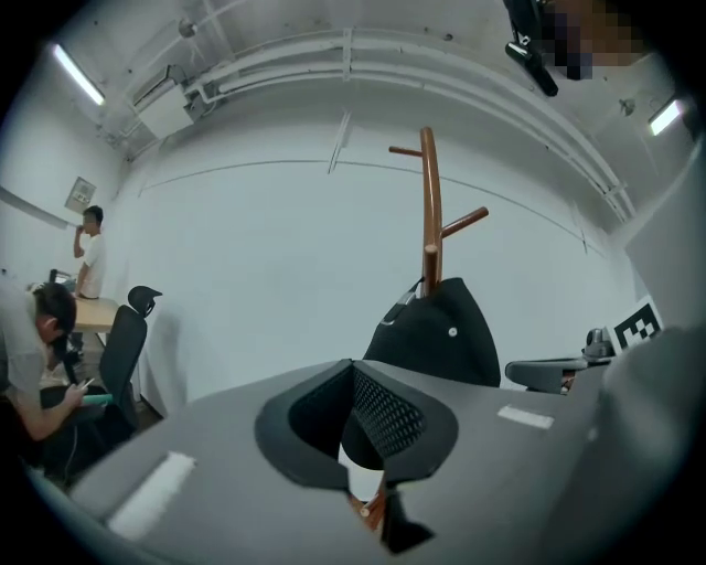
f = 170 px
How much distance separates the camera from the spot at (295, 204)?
Around 856 mm.

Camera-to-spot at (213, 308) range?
Roughly 747 mm from the viewpoint.

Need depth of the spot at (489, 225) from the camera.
It's about 810 mm away.

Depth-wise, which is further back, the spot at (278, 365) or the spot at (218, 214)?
The spot at (218, 214) is farther.

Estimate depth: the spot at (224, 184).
It's 914 mm away.

